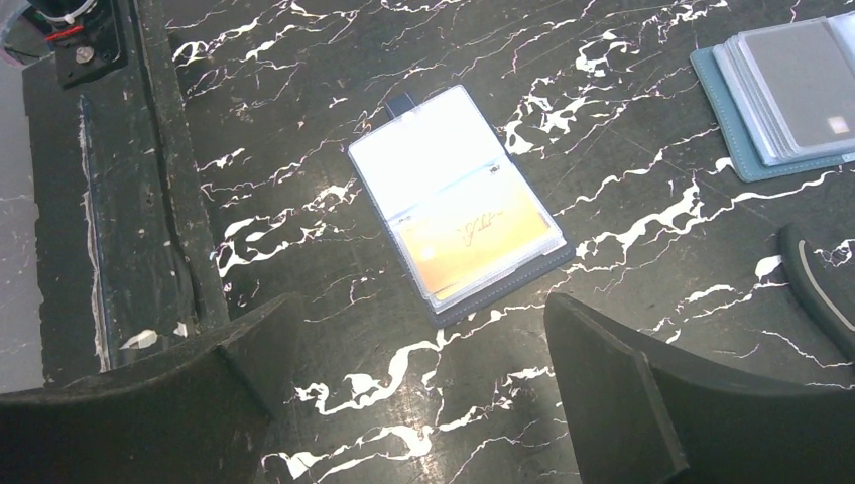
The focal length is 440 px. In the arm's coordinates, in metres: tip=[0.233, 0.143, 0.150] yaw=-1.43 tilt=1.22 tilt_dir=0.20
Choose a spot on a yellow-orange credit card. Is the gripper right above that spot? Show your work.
Yellow-orange credit card: pixel (485, 222)
Spot straight below the gripper: (461, 349)
Error right in the picture ≈ 0.020 m
Error up in the picture ≈ 0.079 m
Picture right, in the arm's axes = (cos(yaw), sin(yaw)) = (cos(-1.43), sin(-1.43)) = (0.140, -0.990)
Picture up, in the arm's axes = (-sin(yaw), cos(yaw)) = (0.990, 0.140)
Move = error right · picture right + error up · picture up = 0.020 · (0.140, -0.990) + 0.079 · (0.990, 0.140) = (0.081, -0.009) m
New position = tip + move = (0.233, 0.143) + (0.081, -0.009) = (0.314, 0.134) m
Distance to move = √(0.081² + (-0.009)²) = 0.081 m
Lined up (within 0.02 m)? 0.081 ≥ 0.02, so no
